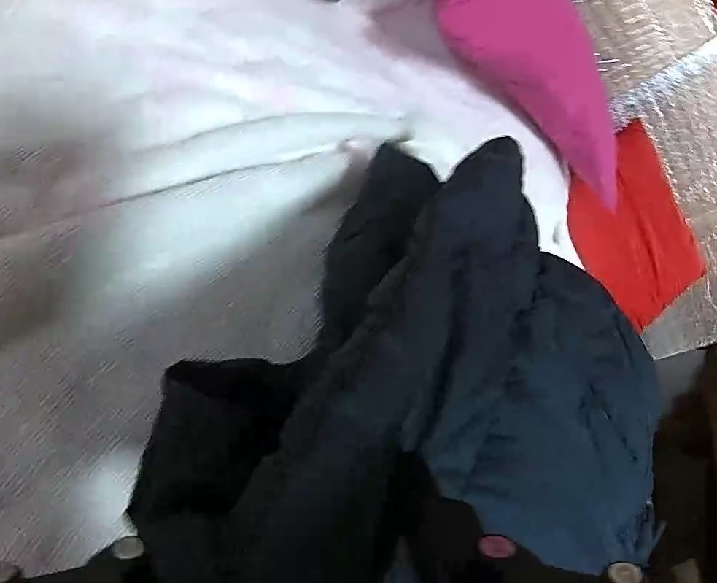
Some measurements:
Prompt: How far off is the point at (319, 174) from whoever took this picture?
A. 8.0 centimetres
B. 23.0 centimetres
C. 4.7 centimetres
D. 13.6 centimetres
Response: B

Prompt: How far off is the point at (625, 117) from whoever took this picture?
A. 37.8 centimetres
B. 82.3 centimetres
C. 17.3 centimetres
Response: B

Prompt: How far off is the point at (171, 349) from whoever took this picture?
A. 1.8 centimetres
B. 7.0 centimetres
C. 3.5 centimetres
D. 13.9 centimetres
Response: D

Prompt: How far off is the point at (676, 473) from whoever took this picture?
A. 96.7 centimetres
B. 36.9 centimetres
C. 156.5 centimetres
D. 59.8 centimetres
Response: A

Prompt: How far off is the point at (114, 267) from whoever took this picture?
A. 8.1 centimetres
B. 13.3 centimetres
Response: B

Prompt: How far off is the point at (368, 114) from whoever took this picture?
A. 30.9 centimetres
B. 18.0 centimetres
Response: A

